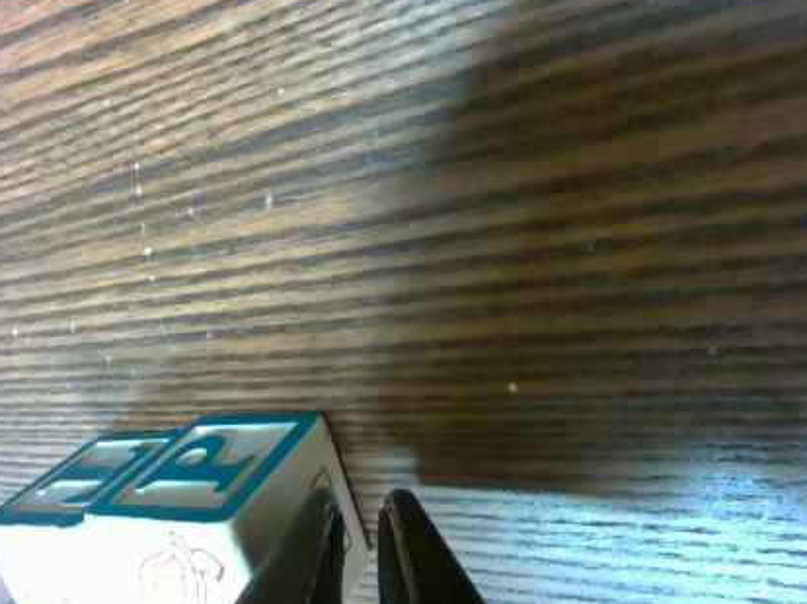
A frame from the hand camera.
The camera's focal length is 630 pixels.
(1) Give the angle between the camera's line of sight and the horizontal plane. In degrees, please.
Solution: 60°
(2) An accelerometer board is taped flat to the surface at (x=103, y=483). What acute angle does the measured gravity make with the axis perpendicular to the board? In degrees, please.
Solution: 89°
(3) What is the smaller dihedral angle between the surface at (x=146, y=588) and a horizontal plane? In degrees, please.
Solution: 3°
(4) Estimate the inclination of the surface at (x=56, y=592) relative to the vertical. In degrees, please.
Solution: 88°
